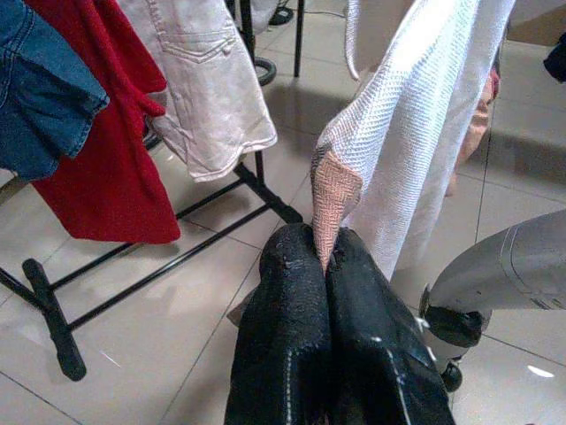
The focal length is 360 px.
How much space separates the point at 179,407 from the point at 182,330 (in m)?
0.169

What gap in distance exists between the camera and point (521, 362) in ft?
2.636

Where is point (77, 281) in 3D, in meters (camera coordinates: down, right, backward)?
(0.179, -0.577, -0.992)

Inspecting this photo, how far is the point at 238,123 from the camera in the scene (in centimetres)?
67.2

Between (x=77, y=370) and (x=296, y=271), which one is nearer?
(x=296, y=271)

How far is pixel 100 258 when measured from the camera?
3.337 ft

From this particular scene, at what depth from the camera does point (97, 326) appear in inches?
35.82

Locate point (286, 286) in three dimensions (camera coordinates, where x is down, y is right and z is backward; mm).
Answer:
(13, 0, -66)

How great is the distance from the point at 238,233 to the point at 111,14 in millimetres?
679

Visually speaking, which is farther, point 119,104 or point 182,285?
point 182,285

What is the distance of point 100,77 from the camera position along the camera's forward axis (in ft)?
1.621

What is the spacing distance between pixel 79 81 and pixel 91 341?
2.226ft

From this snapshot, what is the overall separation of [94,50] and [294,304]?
0.537m

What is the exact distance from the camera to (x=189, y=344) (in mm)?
866

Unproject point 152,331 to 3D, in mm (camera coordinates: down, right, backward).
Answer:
(286, -329, -890)

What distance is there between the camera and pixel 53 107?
0.493m

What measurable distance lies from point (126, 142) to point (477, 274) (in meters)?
0.558

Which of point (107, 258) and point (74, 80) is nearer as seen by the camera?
point (74, 80)

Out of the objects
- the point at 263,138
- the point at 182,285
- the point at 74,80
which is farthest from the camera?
the point at 182,285

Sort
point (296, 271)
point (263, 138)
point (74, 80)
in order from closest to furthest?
point (296, 271) → point (74, 80) → point (263, 138)

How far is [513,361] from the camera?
0.806m

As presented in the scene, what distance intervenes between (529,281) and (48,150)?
67.7 centimetres

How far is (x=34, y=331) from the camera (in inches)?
35.99
